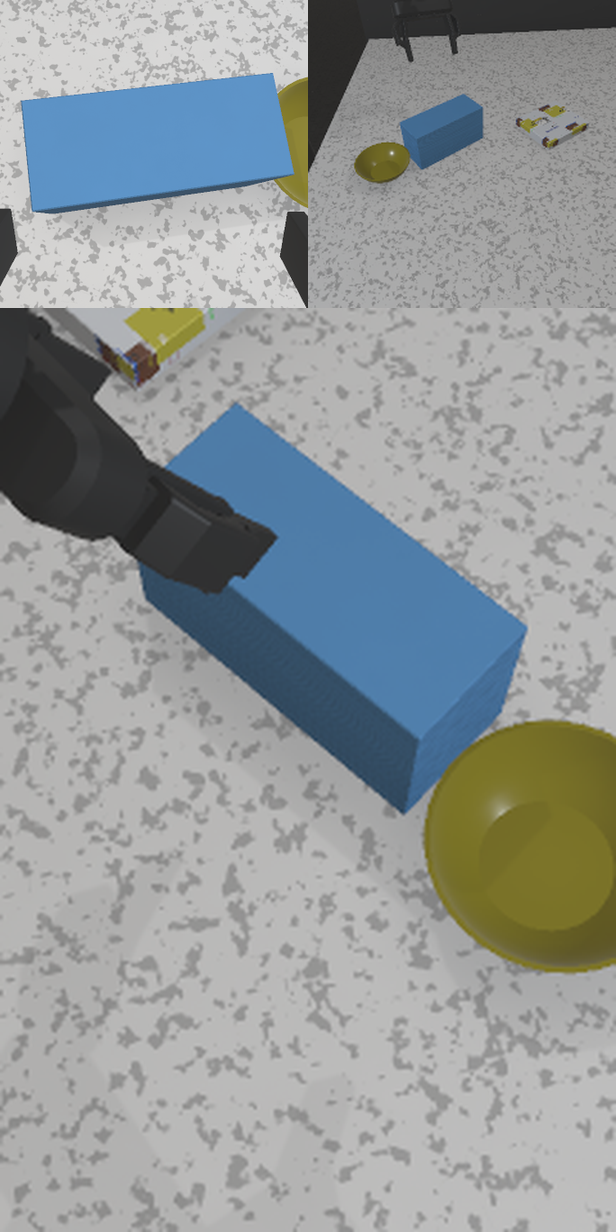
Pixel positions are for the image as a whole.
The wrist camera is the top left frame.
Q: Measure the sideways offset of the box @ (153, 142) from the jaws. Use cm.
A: 0.3 right
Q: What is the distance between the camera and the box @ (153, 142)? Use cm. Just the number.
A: 25.0
